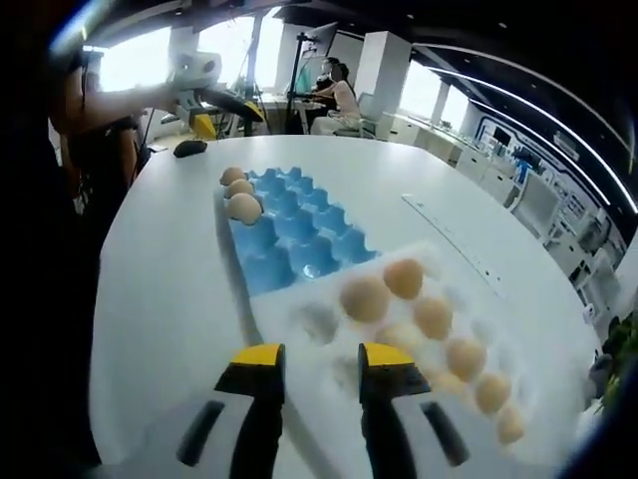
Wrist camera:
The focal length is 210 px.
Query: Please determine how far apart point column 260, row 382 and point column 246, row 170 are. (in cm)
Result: 41.7 cm
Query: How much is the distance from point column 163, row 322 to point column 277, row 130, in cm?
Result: 235.6 cm
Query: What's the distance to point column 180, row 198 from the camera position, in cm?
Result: 30.1 cm
